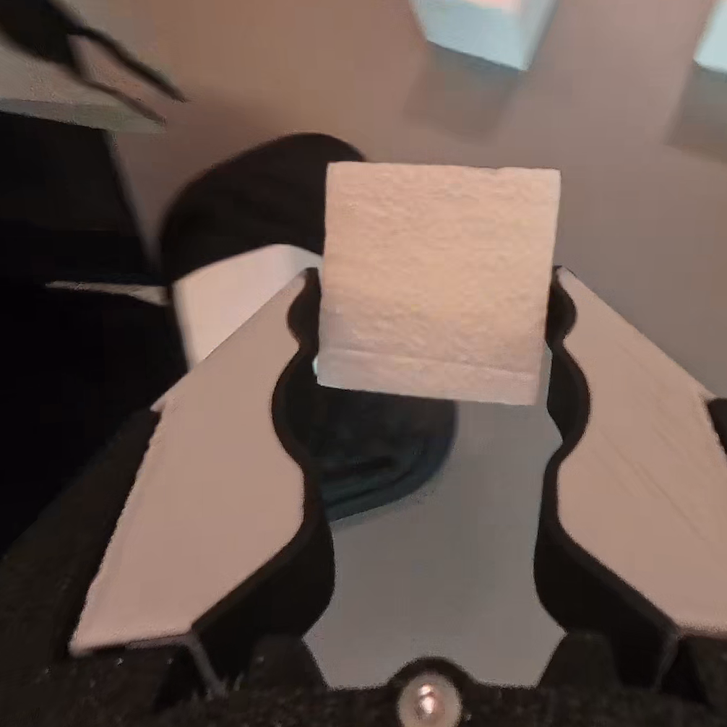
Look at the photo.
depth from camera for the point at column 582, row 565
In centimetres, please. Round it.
7
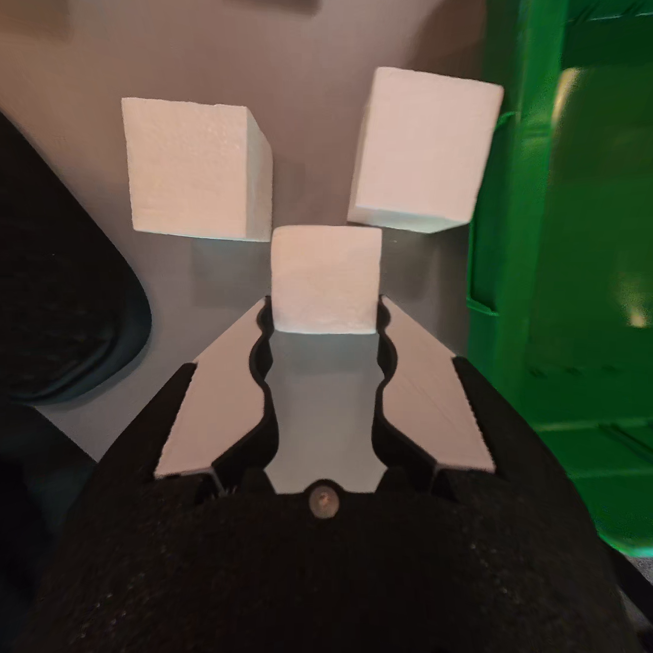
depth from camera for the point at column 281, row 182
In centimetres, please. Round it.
16
